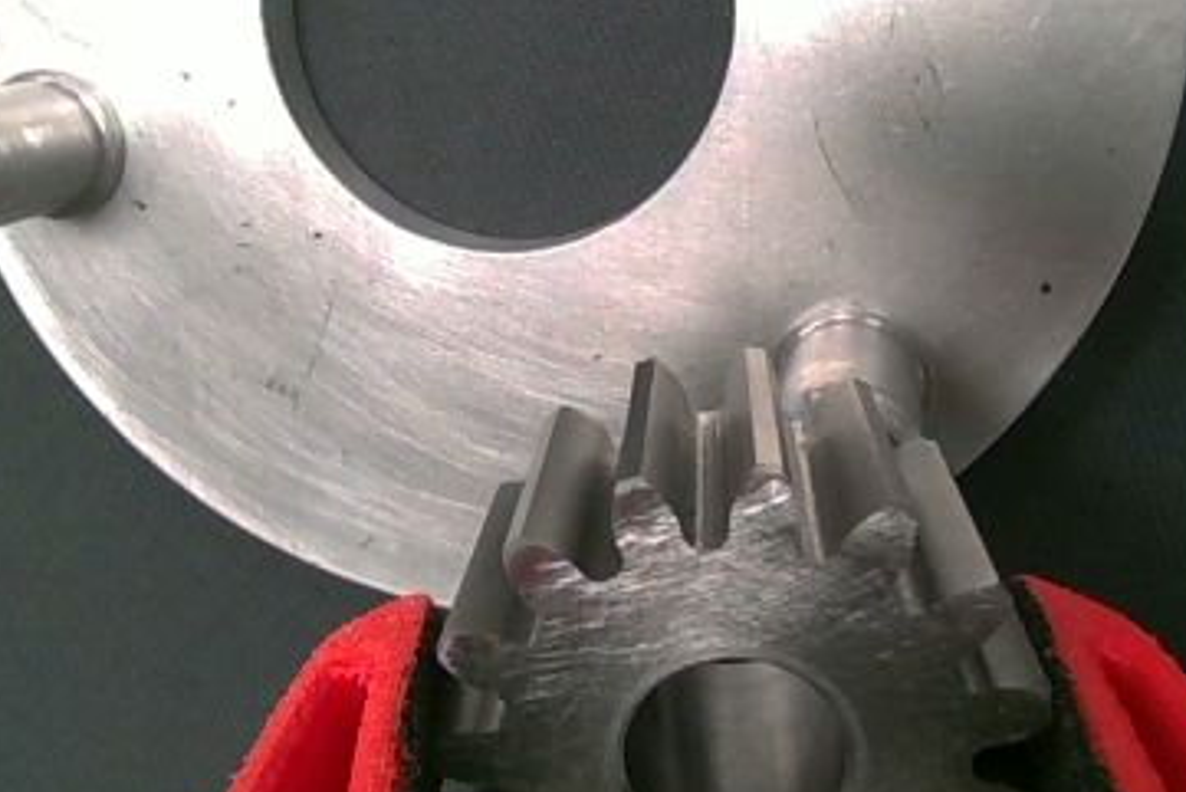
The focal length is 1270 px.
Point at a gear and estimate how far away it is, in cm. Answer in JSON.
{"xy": [740, 652], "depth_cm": 8.1}
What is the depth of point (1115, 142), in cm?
12.2
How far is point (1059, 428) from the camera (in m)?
0.14
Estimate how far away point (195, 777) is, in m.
0.17
